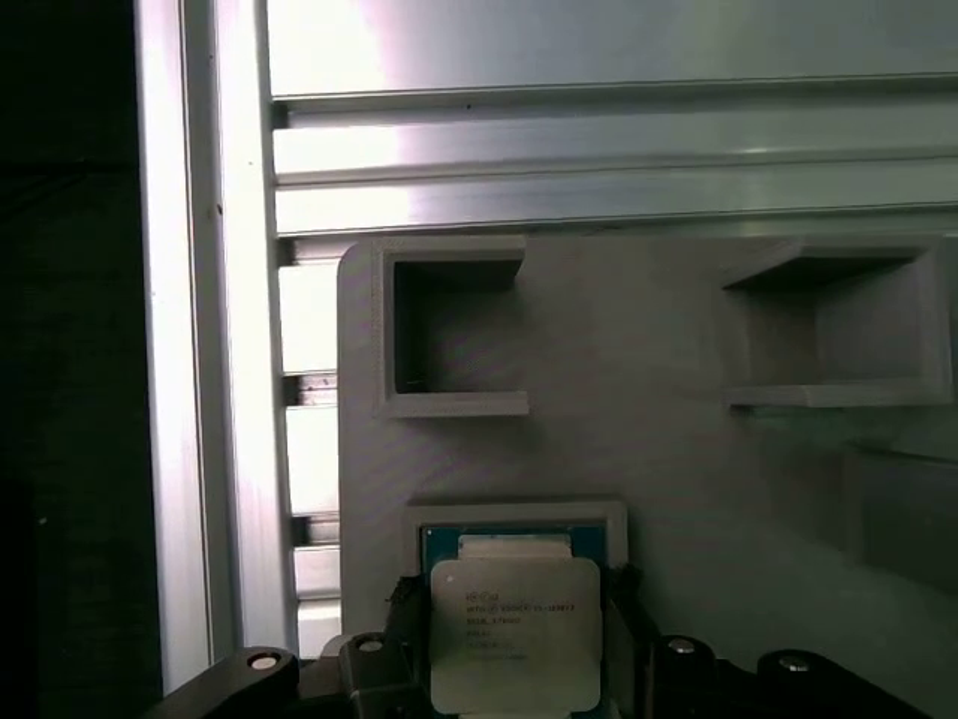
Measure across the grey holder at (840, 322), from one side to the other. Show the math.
Actual size ≈ 3.7 cm
Edges: (834, 239), (838, 407)
Size in the image = √((838 - 834)² + (407 - 239)²) = 168 px
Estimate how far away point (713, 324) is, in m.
0.17
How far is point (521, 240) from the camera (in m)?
0.13
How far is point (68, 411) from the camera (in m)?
0.98
